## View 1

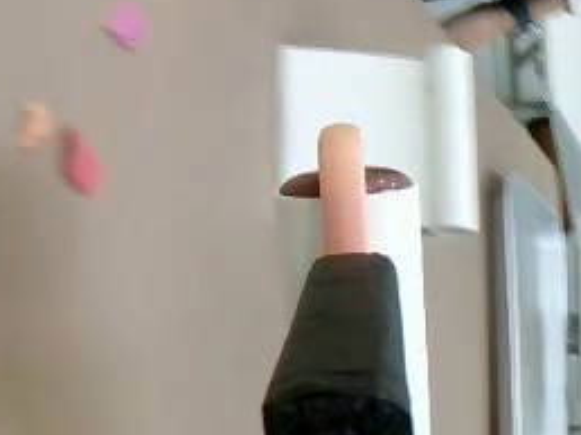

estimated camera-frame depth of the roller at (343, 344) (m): 0.108
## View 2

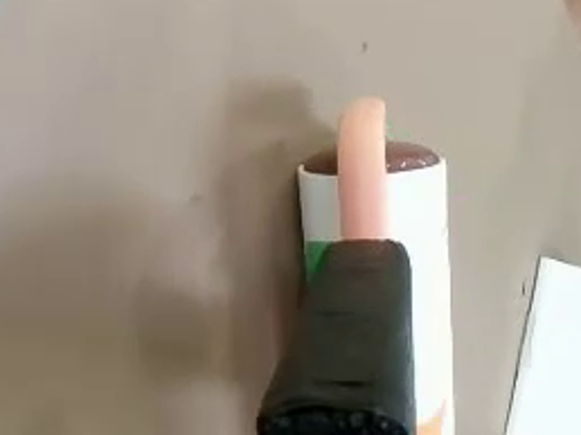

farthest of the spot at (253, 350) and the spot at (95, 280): spot at (253, 350)
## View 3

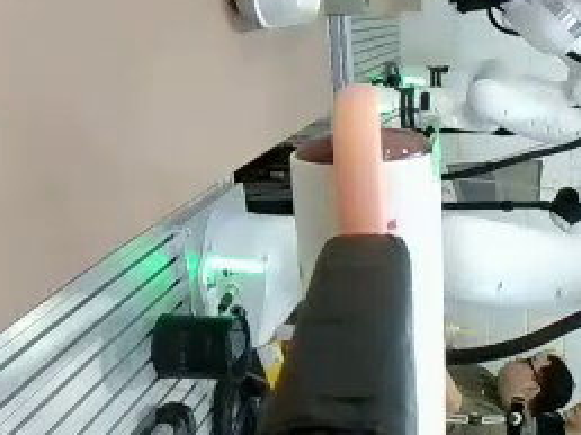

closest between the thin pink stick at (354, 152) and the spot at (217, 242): thin pink stick at (354, 152)
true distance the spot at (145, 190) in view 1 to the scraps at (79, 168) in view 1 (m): 0.041
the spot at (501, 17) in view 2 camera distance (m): 0.372
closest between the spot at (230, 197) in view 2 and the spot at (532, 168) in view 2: spot at (230, 197) in view 2
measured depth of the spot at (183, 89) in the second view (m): 0.210
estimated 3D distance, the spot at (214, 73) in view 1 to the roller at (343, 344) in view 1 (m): 0.320
